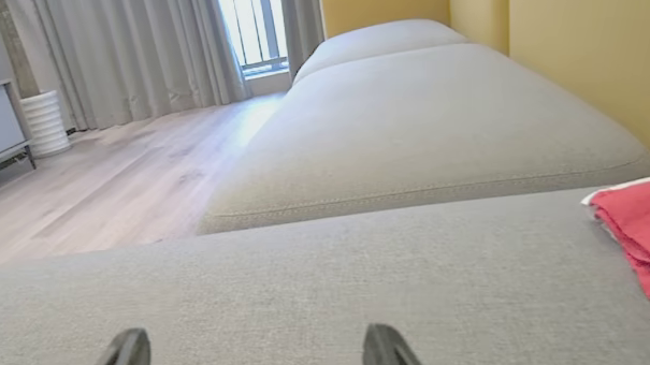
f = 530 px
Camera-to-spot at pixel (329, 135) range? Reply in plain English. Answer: The camera is 820 millimeters from the spot at pixel (329, 135).
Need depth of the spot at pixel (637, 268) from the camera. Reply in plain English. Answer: 311 millimeters or so.
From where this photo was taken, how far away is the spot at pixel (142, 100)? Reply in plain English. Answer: I'd estimate 3986 millimeters.
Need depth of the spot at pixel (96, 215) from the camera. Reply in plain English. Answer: Maybe 1938 millimeters.
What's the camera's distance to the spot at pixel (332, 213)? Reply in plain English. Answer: 655 millimeters, roughly.
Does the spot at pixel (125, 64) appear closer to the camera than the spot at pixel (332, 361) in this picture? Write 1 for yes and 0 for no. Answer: 0
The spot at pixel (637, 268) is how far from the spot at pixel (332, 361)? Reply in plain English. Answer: Just about 179 millimeters.
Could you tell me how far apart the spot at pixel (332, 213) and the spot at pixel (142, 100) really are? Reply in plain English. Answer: They're about 3655 millimeters apart.
